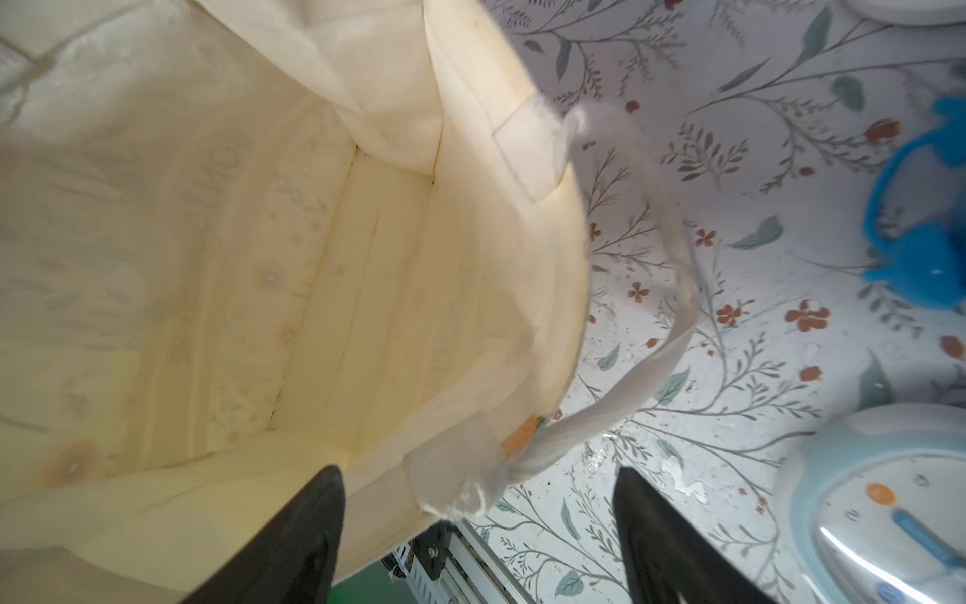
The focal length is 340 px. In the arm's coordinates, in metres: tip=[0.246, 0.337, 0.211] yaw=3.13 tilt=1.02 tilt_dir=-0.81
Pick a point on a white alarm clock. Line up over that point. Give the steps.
White alarm clock: at (870, 489)
Where the gripper would land: (702, 422)
Offset right in the image ≈ 0.069 m
Offset up in the image ≈ -0.023 m
Image right, in the arm's axes = (cos(yaw), sin(yaw)) = (cos(3.13), sin(3.13)) = (-1.000, 0.012)
Image up, in the arm's axes = (-sin(yaw), cos(yaw)) = (-0.012, -1.000)
Move = offset right · image right + offset up · image up = 0.069 · (-1.000, 0.012) + (-0.023) · (-0.012, -1.000) = (-0.069, 0.024) m
New position = tip + move = (0.246, 0.337) + (-0.069, 0.024) = (0.177, 0.361) m
Length of the move = √((-0.069)² + 0.024²) = 0.073 m
Lined up already (within 0.02 m)? 0.073 ≥ 0.02, so no
